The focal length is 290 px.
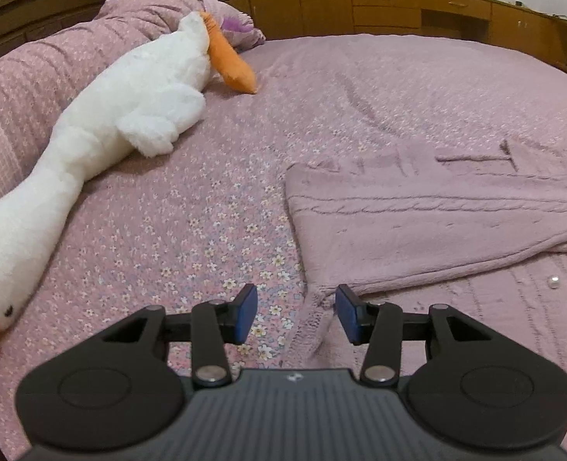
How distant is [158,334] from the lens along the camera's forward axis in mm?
79

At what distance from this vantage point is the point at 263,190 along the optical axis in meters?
0.328

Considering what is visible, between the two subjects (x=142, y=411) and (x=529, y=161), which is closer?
(x=142, y=411)

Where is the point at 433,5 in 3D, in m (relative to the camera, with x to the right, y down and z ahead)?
(1.154, -1.756, 1.499)

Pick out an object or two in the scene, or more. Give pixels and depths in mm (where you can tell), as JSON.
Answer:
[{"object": "pearl buttons", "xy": [554, 281]}, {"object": "long white plush goose", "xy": [109, 137], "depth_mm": 392}, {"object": "bed", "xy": [369, 97], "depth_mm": 487}, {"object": "rolled quilt", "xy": [59, 59]}, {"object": "mauve knitted cardigan", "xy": [427, 230], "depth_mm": 231}]

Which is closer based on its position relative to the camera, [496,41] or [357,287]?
[357,287]

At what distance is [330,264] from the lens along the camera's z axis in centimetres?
21.9

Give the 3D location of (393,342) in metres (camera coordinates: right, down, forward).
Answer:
(0.031, 0.032, 0.073)

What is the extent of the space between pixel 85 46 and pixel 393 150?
683mm

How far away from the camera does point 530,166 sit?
277 millimetres

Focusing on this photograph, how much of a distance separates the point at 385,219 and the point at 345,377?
0.210 m

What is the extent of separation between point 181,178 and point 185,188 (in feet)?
0.103

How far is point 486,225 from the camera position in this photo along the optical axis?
21.8cm

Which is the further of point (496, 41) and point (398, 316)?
point (496, 41)

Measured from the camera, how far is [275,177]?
0.343 m

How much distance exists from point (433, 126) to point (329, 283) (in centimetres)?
33.7

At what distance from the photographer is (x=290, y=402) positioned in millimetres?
53

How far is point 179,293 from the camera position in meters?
0.239
